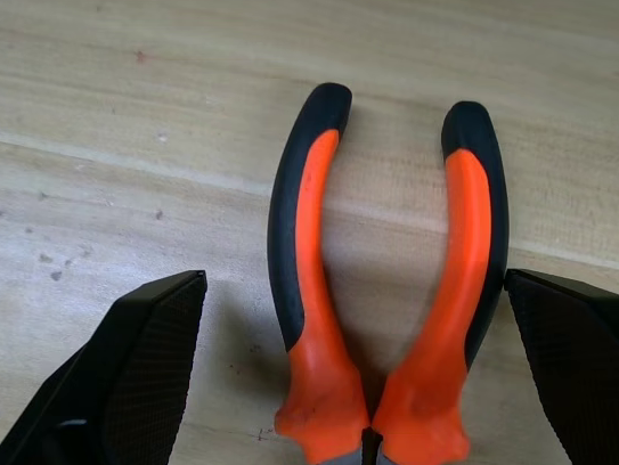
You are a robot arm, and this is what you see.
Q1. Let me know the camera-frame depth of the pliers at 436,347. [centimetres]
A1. 10.3

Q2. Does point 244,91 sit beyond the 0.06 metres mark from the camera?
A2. Yes.

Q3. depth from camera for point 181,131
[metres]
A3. 0.133

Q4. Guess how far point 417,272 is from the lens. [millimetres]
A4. 122

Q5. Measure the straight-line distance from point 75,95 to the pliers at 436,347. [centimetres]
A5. 12.5

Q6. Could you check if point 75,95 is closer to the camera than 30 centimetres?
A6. Yes.

